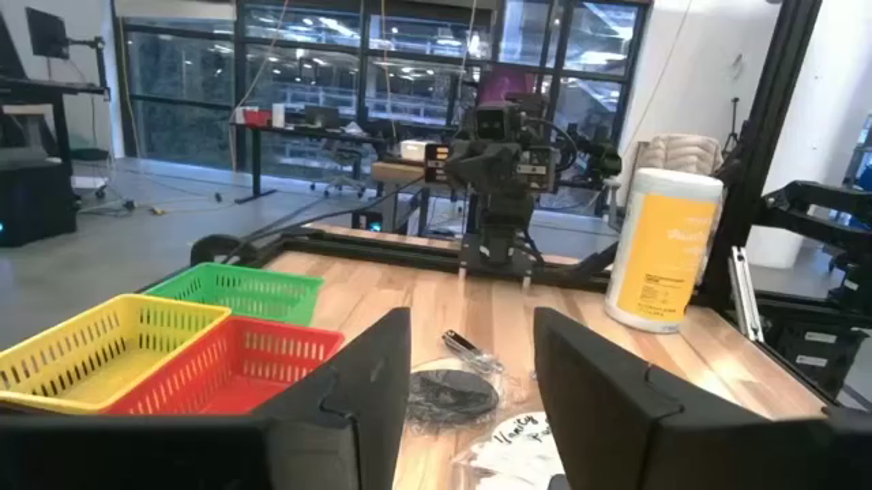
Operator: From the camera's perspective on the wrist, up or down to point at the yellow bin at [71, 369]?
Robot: Down
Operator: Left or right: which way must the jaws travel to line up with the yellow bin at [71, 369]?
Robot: Left
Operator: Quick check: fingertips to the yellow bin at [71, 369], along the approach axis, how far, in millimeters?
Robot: 207 mm
